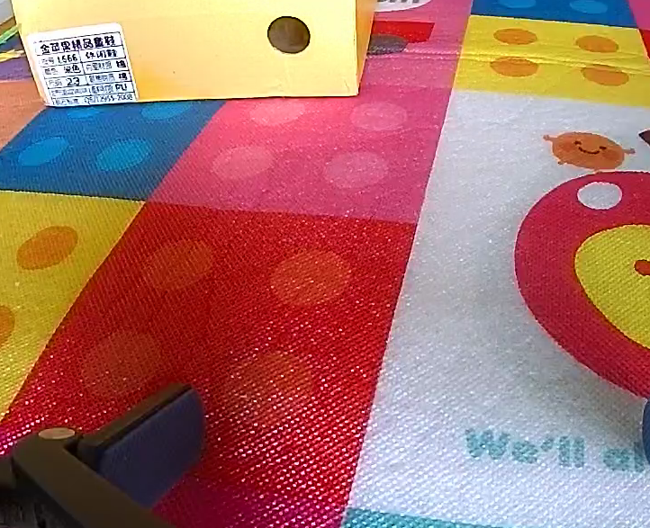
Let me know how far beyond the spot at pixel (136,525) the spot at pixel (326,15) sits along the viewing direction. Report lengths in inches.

7.4 inches

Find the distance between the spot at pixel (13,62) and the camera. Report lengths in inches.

14.2 inches

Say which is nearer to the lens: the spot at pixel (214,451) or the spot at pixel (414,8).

the spot at pixel (214,451)

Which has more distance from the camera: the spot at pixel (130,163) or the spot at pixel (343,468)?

the spot at pixel (130,163)

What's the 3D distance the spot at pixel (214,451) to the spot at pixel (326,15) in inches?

7.0 inches

